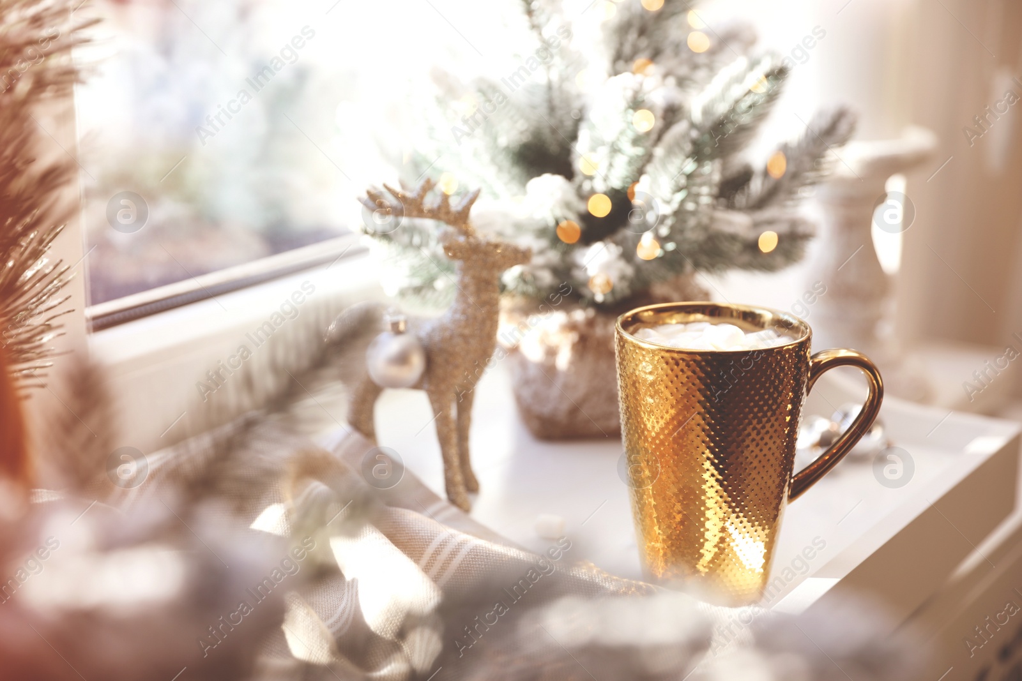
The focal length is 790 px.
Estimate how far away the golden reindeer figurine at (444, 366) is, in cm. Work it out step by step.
Opposite edges: (370, 189), (465, 511)
True span ≈ 27.0 cm
Span in the image = √((465 − 370)² + (511 − 189)²) = 336 px
Distance from the camera = focal length × true span ÷ span in the image = 790 × 27.0 ÷ 336 = 63.5 cm
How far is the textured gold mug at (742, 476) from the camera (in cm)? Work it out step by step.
Opposite edges: (736, 304), (736, 605)
True span ≈ 17.6 cm
Span in the image = 605 − 304 = 301 px
Distance from the camera = focal length × true span ÷ span in the image = 790 × 17.6 ÷ 301 = 46.2 cm
